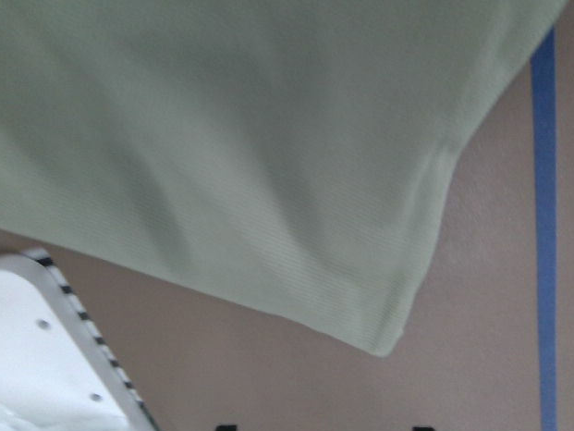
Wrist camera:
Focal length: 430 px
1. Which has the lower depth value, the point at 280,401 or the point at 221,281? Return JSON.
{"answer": "point at 221,281"}
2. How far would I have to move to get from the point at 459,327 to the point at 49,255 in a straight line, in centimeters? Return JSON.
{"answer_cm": 23.5}
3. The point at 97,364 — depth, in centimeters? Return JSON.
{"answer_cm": 26.8}
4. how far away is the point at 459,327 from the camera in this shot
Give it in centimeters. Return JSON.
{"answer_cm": 24.9}
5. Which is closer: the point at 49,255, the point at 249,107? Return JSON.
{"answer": "point at 249,107"}
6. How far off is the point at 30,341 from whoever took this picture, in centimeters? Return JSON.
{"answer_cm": 25.7}
